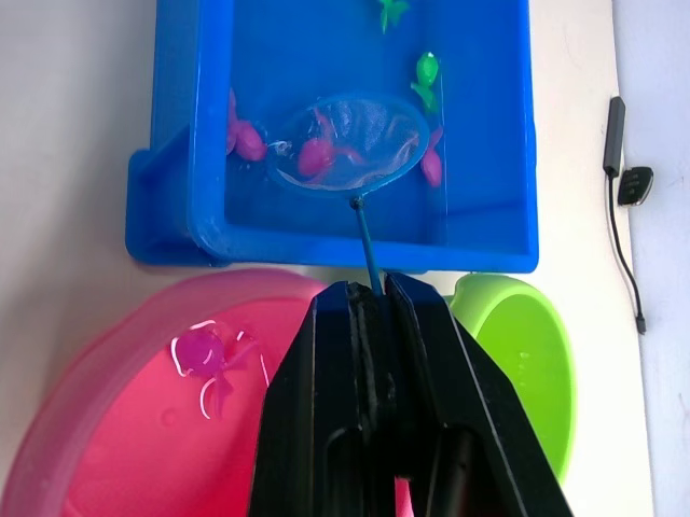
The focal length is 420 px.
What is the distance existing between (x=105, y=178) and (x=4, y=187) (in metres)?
0.03

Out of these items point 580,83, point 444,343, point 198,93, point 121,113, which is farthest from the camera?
point 580,83

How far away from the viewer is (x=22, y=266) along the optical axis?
145 millimetres

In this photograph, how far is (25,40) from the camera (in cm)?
15.0

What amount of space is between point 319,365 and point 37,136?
0.500 ft

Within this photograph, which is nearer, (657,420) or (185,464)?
(185,464)

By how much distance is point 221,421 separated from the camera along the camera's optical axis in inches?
7.03

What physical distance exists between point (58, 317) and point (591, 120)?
50.8cm

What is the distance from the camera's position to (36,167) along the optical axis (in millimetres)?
150

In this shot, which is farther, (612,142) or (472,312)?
(612,142)

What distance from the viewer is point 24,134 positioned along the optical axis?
14.9cm

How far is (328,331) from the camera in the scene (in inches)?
2.66

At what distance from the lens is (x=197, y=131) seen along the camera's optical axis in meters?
0.12

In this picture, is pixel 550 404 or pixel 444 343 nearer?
pixel 444 343

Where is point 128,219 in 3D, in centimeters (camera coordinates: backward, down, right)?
(-16.5, -1.4, -8.6)

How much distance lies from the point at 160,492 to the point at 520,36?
281 millimetres

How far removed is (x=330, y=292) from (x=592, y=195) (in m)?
0.46

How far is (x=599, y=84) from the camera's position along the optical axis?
0.47 meters

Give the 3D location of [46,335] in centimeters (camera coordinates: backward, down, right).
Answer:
(-14.8, 2.9, -10.6)

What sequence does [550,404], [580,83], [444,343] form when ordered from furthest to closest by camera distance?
1. [580,83]
2. [550,404]
3. [444,343]

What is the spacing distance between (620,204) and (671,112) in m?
0.18

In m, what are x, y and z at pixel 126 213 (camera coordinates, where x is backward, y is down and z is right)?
(-0.165, -0.016, -0.087)

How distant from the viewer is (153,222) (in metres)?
0.17
